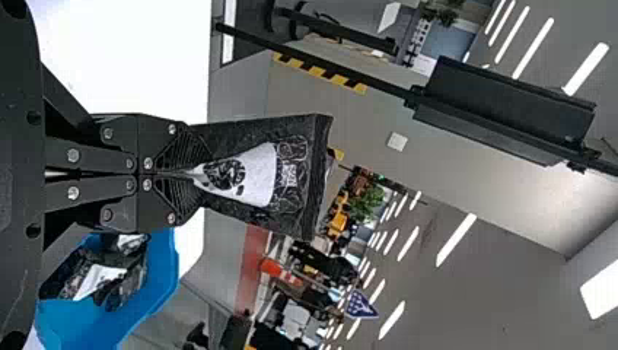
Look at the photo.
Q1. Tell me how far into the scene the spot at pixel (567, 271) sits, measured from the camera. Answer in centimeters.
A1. The spot at pixel (567, 271) sits about 234.4 cm away.

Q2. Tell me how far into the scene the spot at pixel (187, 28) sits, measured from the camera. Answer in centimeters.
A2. The spot at pixel (187, 28) sits about 50.6 cm away.

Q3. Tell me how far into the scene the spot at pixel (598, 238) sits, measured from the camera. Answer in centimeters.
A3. The spot at pixel (598, 238) sits about 220.1 cm away.

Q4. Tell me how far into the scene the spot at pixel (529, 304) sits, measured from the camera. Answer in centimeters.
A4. The spot at pixel (529, 304) sits about 258.9 cm away.

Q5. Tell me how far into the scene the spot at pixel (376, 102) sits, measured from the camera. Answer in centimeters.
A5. The spot at pixel (376, 102) sits about 237.2 cm away.

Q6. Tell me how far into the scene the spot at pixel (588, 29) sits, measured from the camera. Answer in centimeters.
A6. The spot at pixel (588, 29) sits about 375.6 cm away.

